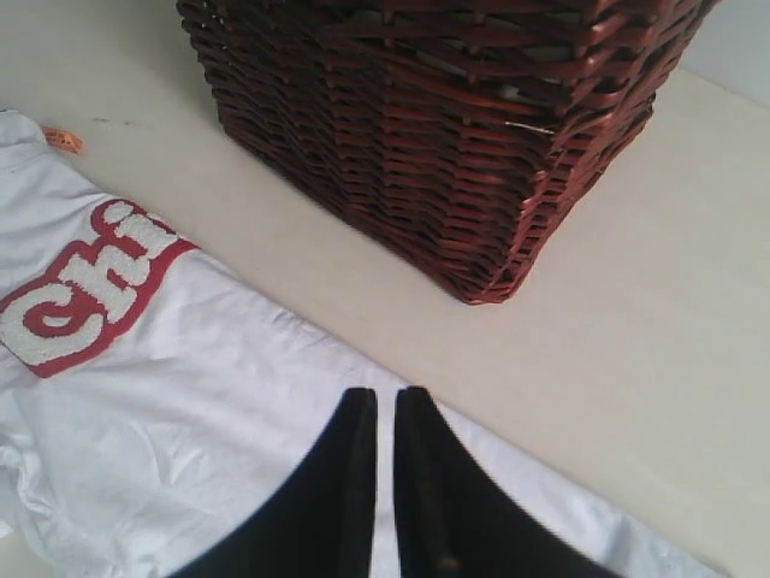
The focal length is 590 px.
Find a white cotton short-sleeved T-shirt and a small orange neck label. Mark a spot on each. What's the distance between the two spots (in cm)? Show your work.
White cotton short-sleeved T-shirt: pixel (242, 411), depth ~ 38.1 cm
Small orange neck label: pixel (64, 141), depth ~ 48.7 cm
Gap in the image plane ~ 25.7 cm
Depth gap = 48.7 - 38.1 = 10.6 cm
Total distance = sqrt(gap in the image plane**2 + depth gap**2) = sqrt(25.7**2 + 10.6**2) = 27.8 cm
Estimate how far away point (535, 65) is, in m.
0.22
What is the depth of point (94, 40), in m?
0.56
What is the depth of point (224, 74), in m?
0.41
